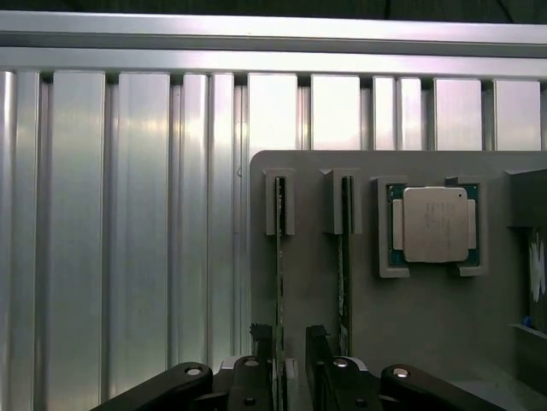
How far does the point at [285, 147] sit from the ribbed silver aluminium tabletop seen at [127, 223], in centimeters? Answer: 10.7 cm
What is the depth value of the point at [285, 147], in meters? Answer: 0.209 m
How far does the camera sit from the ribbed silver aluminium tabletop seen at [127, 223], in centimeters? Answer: 20.5 cm
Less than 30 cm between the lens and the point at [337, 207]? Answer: Yes
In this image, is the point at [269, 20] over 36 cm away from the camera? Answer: No
